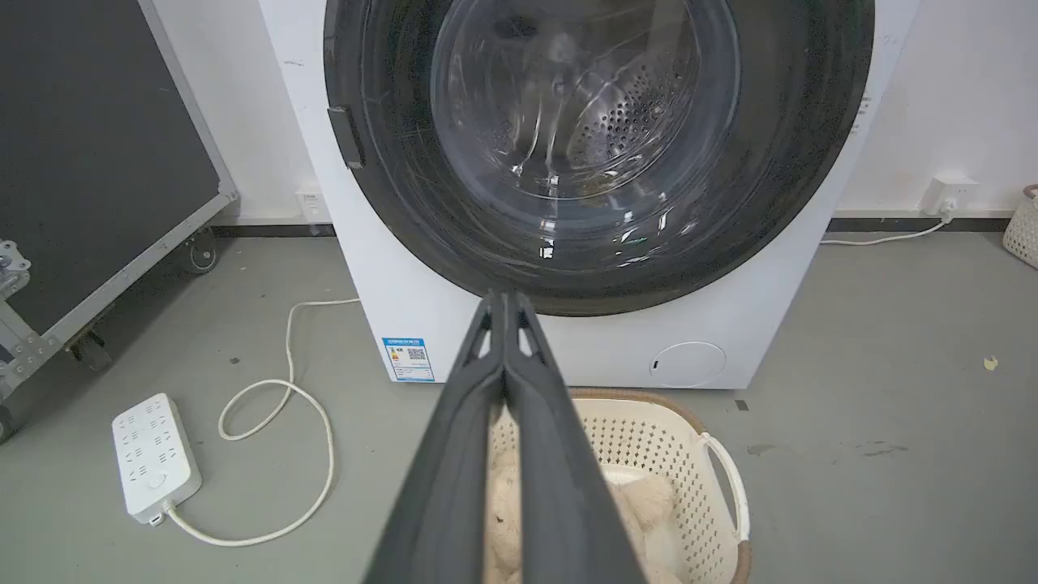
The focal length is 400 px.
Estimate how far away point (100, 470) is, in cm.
63.8
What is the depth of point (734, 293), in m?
0.530
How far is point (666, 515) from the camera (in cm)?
49.2
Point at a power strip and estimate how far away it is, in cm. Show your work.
Position in the image: (160, 475)
Opposite edges: (120, 472), (189, 448)
Apparent size = √((189 - 120)² + (472 - 448)²) = 73 px
Real size ≈ 11.0 cm
Distance = focal length × real size / apparent size = 400 × 11.0 / 73 = 60.3 cm
